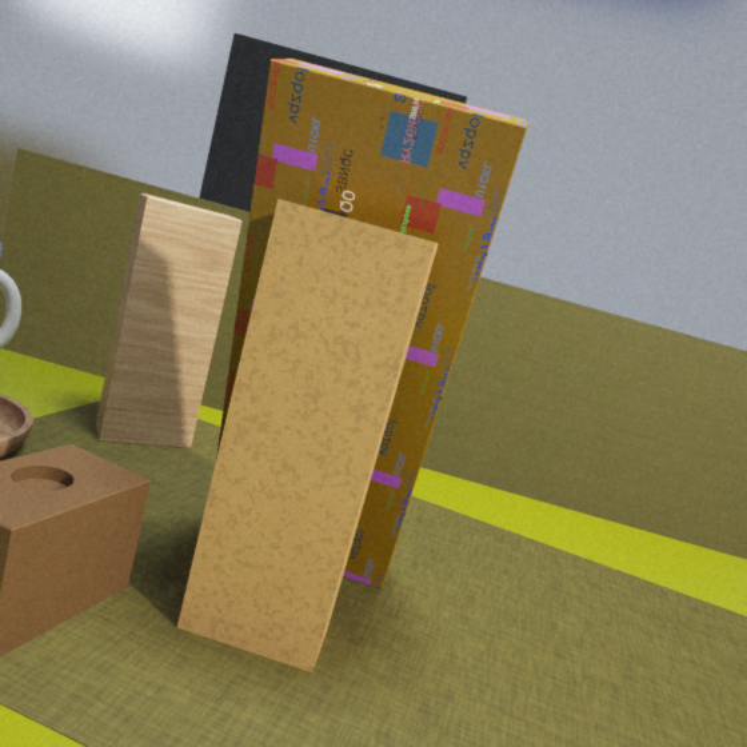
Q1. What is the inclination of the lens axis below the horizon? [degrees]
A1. roughly 11 degrees

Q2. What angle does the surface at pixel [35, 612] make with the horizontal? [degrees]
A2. roughly 90 degrees

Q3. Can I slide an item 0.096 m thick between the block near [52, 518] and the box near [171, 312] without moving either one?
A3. yes

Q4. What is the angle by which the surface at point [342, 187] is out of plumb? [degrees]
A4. roughly 16 degrees

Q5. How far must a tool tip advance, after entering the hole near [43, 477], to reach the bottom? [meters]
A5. roughly 0.006 m

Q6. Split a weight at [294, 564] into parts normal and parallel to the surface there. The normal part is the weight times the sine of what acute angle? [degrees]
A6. roughly 0 degrees

